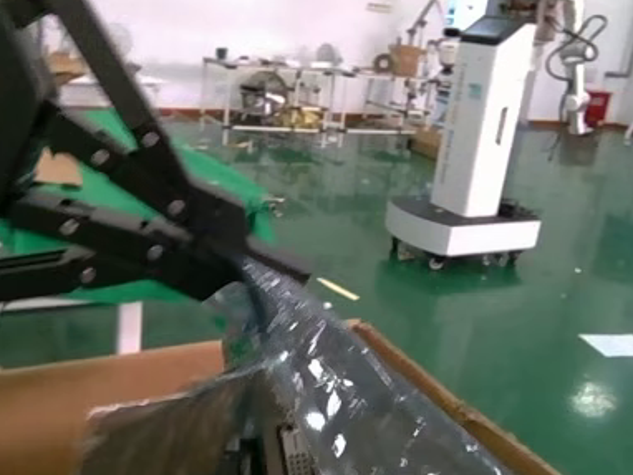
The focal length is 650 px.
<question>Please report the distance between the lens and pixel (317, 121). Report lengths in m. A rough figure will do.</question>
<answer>roughly 6.11 m</answer>
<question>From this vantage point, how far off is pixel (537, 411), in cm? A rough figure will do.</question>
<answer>roughly 210 cm</answer>
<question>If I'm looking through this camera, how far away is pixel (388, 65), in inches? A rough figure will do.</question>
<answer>roughly 244 in</answer>
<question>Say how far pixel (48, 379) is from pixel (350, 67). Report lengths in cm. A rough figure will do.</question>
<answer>roughly 663 cm</answer>
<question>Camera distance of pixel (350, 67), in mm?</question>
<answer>roughly 6749 mm</answer>
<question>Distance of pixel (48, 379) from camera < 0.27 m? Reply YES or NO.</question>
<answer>NO</answer>
